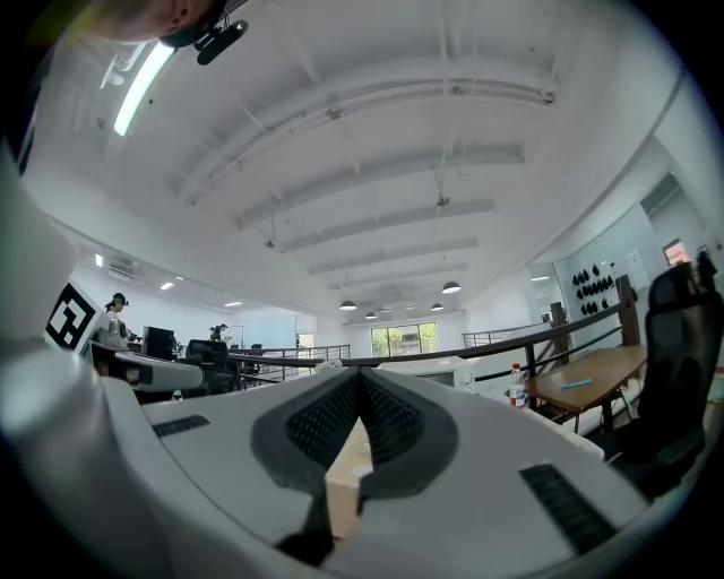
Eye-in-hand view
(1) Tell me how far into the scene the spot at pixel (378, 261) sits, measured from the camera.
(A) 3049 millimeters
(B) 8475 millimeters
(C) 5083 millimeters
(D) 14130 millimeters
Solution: C
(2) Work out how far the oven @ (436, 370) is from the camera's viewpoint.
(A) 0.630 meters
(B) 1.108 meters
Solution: A
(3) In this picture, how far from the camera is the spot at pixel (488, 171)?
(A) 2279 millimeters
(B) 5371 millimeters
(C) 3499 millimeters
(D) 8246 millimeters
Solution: A
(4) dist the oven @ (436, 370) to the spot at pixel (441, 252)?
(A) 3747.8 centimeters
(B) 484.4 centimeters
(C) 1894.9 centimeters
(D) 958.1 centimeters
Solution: B
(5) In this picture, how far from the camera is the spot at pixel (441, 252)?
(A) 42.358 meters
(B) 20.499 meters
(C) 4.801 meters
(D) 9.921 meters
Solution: C
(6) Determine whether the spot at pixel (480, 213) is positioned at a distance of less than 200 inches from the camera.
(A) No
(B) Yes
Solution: B
